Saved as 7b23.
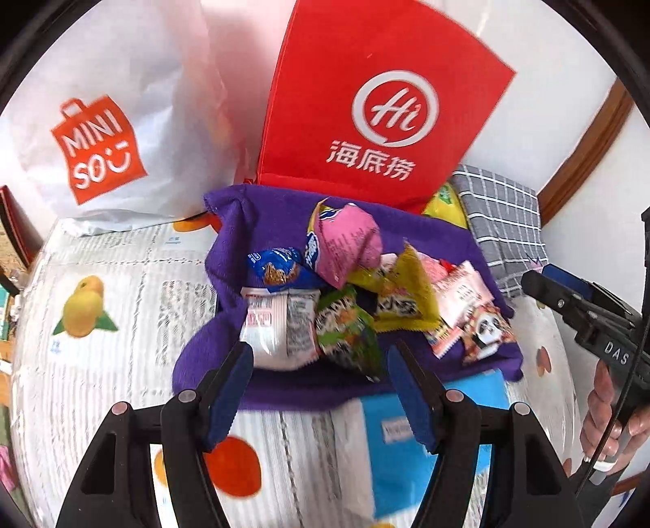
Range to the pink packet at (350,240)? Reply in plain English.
Roughly 201 millimeters.

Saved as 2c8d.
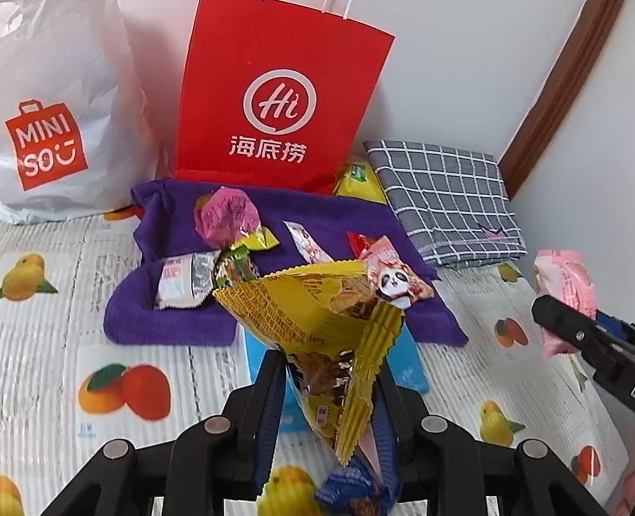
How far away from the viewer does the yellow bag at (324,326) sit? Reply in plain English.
The yellow bag at (324,326) sits about 120 millimeters away.

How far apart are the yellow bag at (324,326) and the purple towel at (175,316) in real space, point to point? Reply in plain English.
Roughly 193 millimeters.

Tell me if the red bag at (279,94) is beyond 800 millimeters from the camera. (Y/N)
N

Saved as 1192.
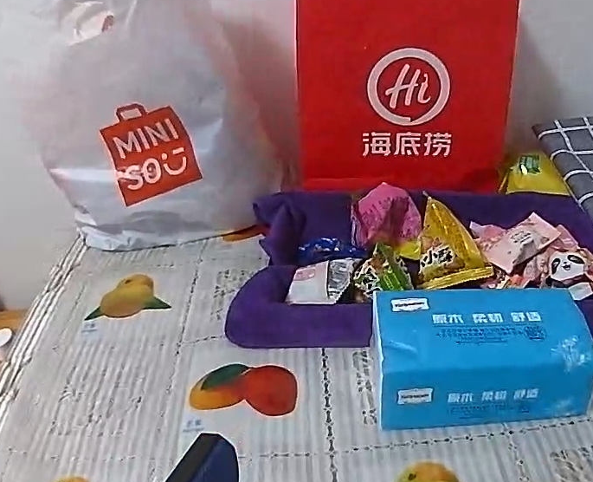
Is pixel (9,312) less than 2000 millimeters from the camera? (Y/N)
Y

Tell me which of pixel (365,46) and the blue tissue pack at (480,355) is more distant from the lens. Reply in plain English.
Farther: pixel (365,46)

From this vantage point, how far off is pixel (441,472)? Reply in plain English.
Its depth is about 311 millimeters.

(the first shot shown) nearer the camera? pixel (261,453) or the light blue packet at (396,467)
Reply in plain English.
It looks like the light blue packet at (396,467) is nearer.

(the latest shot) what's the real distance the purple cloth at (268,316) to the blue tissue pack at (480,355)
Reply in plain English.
Looks like 172 millimeters.

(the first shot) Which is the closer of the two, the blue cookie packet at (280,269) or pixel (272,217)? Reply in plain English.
The blue cookie packet at (280,269) is in front.

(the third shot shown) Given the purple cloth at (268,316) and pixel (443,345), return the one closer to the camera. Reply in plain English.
pixel (443,345)

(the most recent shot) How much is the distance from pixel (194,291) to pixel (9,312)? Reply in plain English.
496 millimeters

